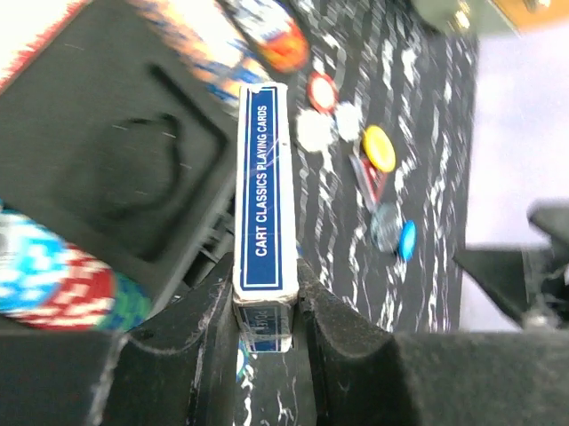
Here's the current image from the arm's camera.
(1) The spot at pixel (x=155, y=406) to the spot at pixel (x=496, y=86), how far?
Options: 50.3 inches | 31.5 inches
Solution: 31.5 inches
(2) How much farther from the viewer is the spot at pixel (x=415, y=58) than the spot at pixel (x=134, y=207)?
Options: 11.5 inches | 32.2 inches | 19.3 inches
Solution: 11.5 inches
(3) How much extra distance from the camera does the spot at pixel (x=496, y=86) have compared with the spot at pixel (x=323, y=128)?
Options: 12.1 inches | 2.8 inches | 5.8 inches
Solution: 12.1 inches
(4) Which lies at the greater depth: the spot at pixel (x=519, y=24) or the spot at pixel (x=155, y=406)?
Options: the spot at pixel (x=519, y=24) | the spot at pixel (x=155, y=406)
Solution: the spot at pixel (x=519, y=24)
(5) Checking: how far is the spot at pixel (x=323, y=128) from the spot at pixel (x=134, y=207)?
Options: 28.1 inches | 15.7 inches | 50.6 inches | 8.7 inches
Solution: 8.7 inches
